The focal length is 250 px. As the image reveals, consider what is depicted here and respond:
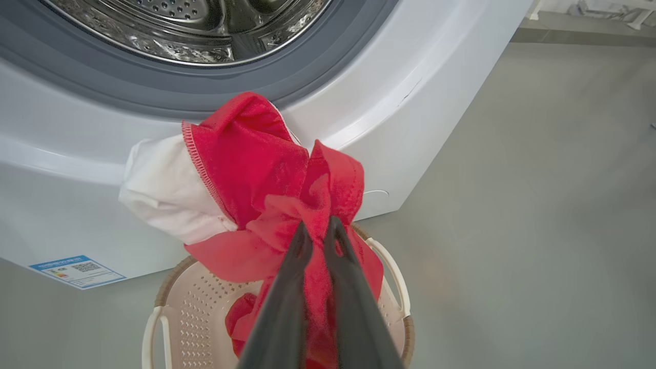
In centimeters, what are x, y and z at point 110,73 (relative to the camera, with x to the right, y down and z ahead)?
(-17.1, -8.3, 18.9)

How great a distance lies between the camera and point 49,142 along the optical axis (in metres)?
0.186

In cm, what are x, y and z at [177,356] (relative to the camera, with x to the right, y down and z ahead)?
(-16.6, 20.0, 26.8)

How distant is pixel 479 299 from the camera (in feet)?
1.417

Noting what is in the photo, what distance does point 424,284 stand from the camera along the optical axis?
1.439ft

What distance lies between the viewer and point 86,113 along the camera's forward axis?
7.14 inches

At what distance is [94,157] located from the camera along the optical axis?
21.0cm

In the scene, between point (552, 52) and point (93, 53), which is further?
point (552, 52)

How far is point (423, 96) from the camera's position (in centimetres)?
26.9

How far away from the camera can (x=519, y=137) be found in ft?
2.390

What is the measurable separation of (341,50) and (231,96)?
0.359 ft

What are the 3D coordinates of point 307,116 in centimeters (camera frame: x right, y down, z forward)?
(-2.1, -6.5, 26.4)

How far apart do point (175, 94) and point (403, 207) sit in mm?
454

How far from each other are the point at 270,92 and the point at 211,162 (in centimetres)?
9.1

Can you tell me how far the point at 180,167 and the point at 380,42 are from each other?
0.652ft

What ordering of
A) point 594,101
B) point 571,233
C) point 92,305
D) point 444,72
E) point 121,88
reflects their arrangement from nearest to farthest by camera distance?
point 121,88
point 444,72
point 92,305
point 571,233
point 594,101

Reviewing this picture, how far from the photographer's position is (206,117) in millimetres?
224

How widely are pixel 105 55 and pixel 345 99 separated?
214 millimetres

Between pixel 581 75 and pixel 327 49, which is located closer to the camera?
pixel 327 49

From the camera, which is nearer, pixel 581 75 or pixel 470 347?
pixel 470 347

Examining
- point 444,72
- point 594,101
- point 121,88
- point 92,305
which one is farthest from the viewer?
point 594,101

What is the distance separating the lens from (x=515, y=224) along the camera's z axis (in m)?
0.539

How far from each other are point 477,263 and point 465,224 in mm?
83
